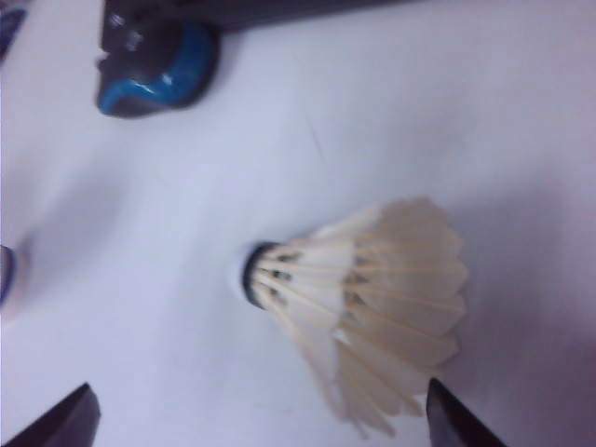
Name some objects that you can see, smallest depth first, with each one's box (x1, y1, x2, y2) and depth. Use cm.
black plastic object: [241, 242, 278, 309], 15.9 cm
blue and black computer mouse: [97, 20, 219, 117], 24.0 cm
black plastic object: [97, 0, 395, 117], 24.1 cm
black plastic object: [0, 246, 15, 304], 27.2 cm

